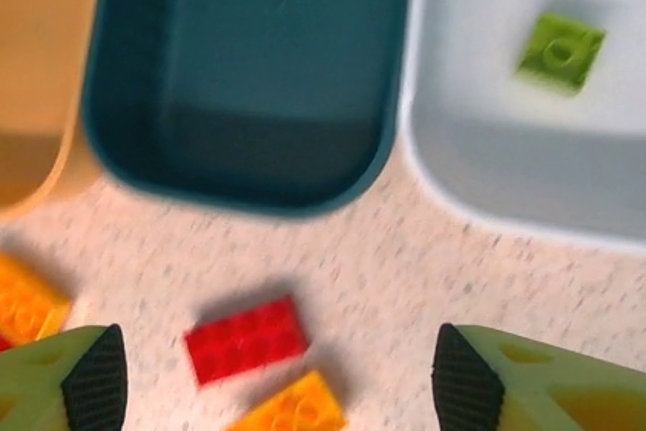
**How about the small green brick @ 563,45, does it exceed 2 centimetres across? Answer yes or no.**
Yes

